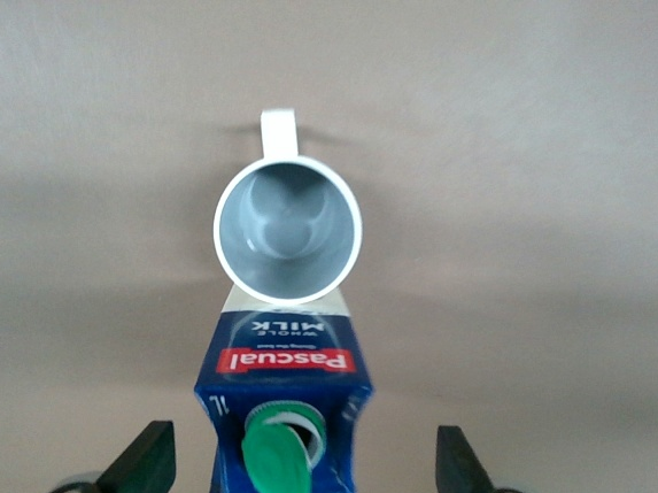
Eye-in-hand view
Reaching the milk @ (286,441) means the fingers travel 0.006 metres to the left, 0.007 metres up and 0.009 metres back.
